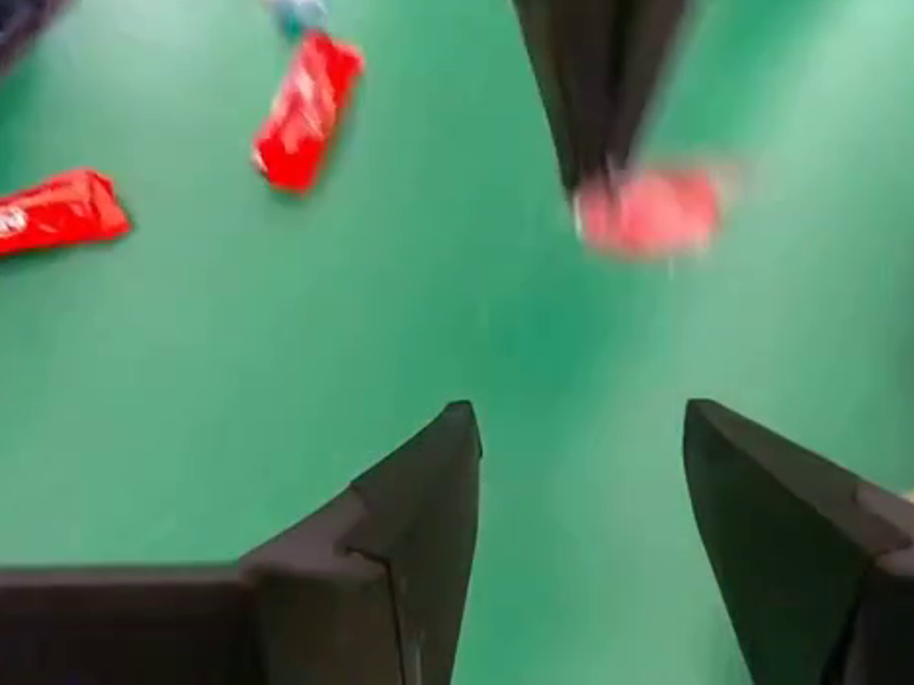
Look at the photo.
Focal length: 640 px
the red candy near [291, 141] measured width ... 3 centimetres.
